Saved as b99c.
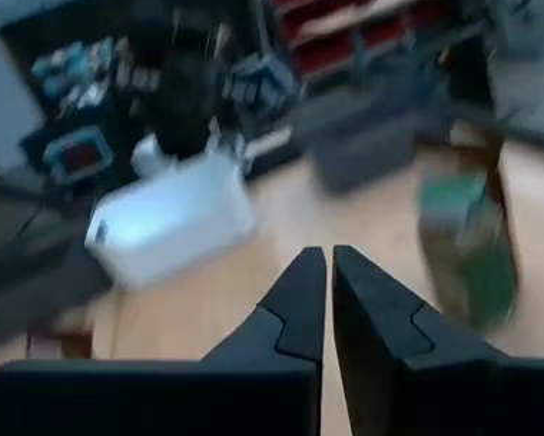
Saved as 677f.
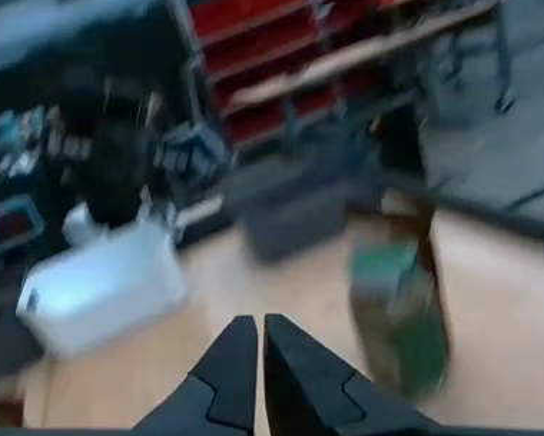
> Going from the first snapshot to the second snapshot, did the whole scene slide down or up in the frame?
Down
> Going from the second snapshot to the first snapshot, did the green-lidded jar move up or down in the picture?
Up
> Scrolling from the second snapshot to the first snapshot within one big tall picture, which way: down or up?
Down
